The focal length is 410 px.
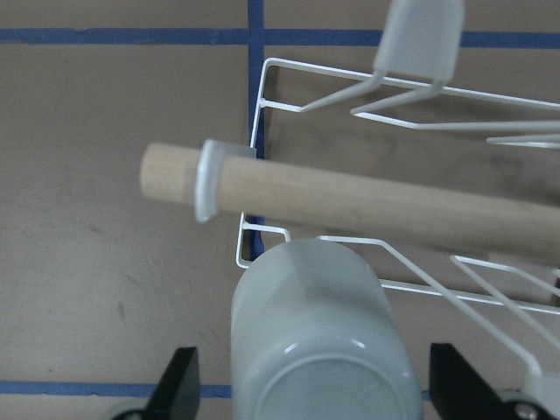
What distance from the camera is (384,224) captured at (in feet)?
0.31

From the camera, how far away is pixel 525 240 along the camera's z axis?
0.307 ft

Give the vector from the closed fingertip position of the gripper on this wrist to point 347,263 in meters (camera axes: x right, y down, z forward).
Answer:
(0.015, -0.036, 0.004)

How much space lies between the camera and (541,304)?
0.898ft

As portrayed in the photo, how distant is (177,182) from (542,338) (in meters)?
0.29

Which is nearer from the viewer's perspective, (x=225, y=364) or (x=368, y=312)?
(x=368, y=312)

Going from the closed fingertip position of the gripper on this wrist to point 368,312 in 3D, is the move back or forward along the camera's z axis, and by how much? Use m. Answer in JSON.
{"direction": "back", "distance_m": 0.031}

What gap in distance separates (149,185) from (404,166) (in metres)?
0.20

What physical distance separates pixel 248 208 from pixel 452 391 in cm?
8.9

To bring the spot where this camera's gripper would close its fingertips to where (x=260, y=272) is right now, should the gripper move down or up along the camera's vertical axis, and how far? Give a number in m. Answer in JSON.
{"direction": "up", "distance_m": 0.032}

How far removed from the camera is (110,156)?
0.27 m

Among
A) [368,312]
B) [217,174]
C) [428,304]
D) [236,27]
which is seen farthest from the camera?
[428,304]

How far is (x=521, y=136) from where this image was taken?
26.1 centimetres

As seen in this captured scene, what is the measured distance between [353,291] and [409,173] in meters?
0.15

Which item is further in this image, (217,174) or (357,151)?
(357,151)

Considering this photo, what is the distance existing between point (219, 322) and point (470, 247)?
0.704 feet

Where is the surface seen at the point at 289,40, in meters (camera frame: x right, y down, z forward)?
(0.005, -0.106, 0.256)

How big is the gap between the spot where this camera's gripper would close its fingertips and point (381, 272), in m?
0.13

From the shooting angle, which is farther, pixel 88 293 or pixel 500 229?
pixel 88 293

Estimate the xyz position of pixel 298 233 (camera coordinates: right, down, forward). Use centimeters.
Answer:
(1.1, 1.5, 26.9)

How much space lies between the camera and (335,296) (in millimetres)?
134

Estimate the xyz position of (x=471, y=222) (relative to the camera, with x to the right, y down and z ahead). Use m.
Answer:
(0.043, 0.003, 0.093)

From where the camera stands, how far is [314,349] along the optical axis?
0.372ft

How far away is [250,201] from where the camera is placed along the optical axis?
3.66 inches

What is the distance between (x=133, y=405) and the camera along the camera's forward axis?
288mm

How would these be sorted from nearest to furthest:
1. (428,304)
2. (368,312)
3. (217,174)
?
(217,174), (368,312), (428,304)

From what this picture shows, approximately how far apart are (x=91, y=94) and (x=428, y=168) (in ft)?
0.73
